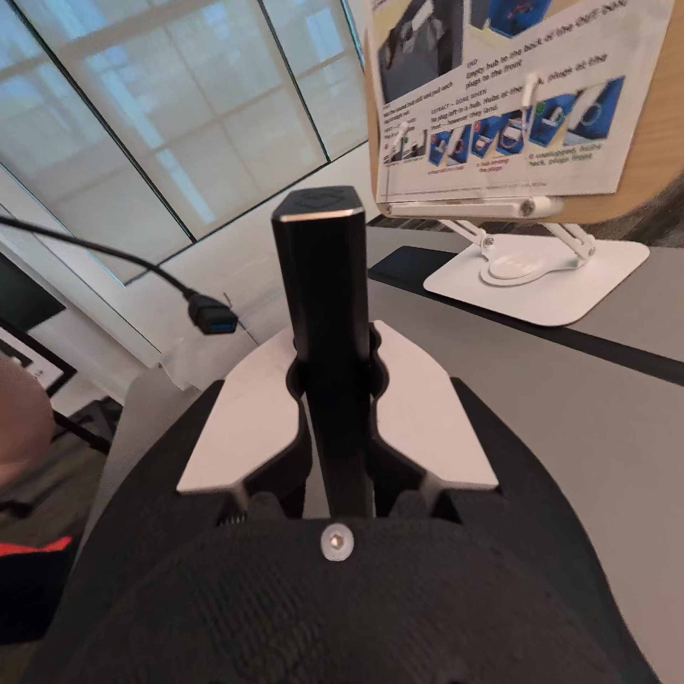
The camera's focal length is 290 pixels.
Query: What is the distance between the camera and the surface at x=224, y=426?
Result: 3.0 inches
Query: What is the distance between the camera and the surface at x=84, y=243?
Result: 16.0 inches
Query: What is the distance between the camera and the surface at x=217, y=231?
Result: 104.0 inches
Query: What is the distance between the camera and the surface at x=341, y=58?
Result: 104.7 inches
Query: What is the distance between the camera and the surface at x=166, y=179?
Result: 94.2 inches
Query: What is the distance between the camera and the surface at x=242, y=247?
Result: 109.2 inches
